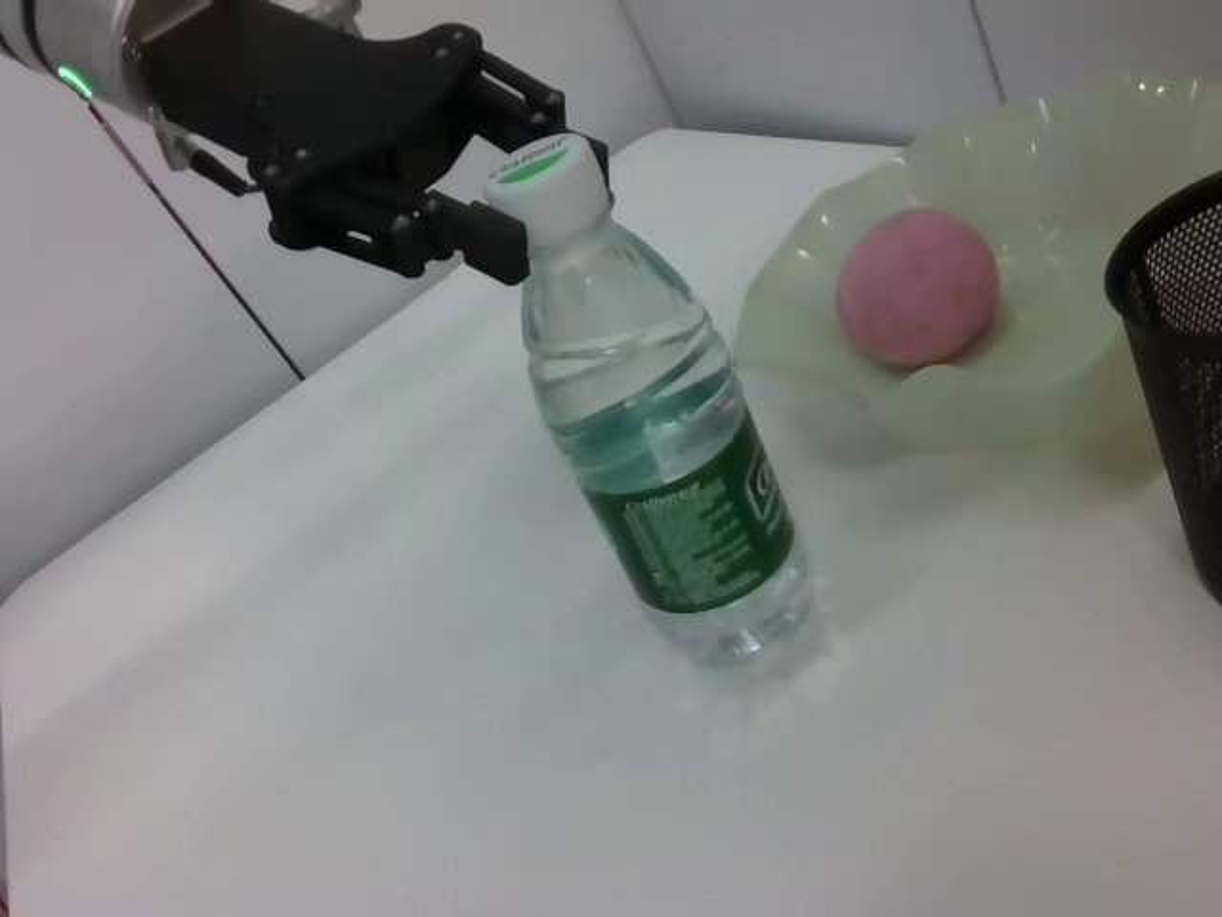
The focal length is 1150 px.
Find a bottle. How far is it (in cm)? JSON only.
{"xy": [638, 396], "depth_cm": 33.5}
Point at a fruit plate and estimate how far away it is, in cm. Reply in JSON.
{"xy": [1054, 172], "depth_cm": 51.4}
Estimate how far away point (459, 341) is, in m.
0.77
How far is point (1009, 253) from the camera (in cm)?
52.6
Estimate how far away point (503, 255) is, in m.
0.33
